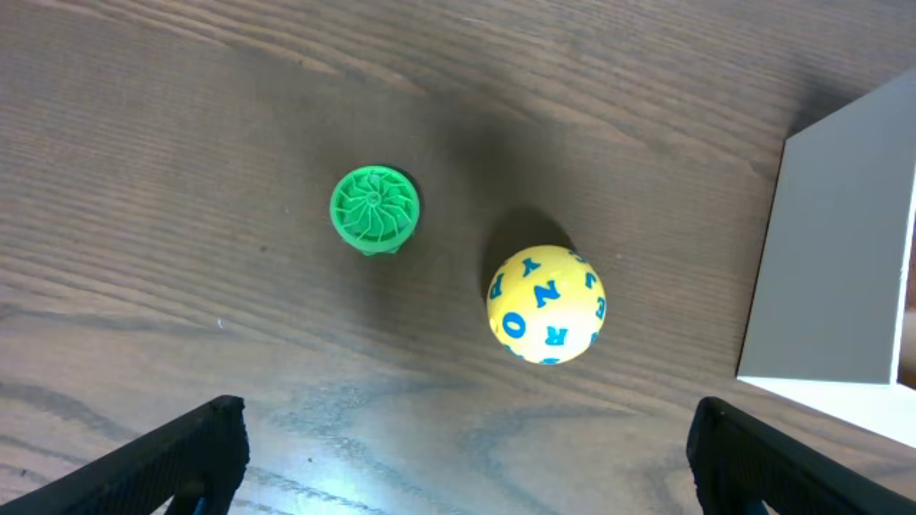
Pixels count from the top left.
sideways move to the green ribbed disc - Left: 5.0 cm
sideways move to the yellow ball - Right: 4.3 cm
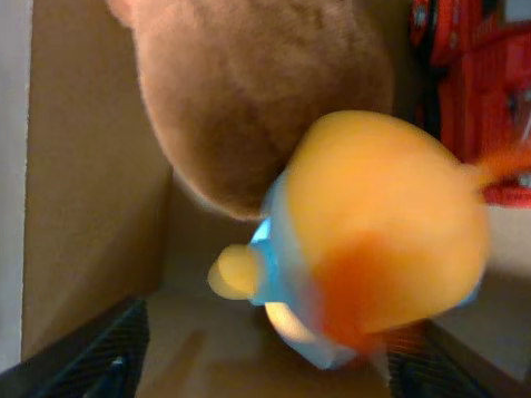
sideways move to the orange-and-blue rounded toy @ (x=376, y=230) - Right: 2.3 cm
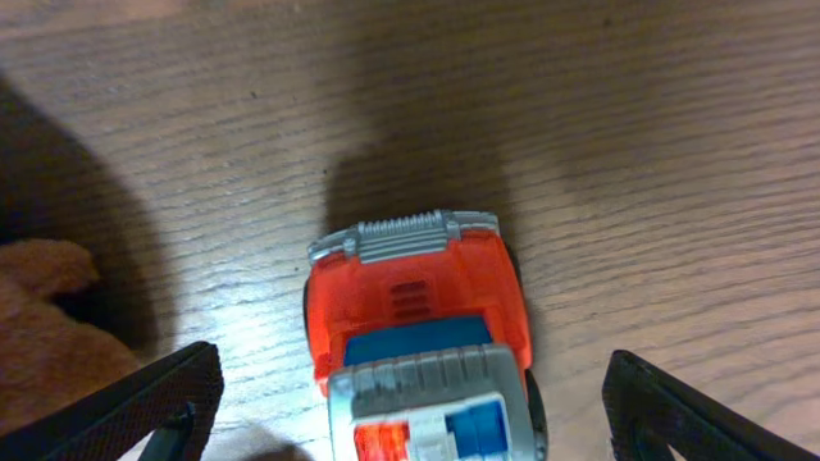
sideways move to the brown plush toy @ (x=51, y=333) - Left: 10.1 cm
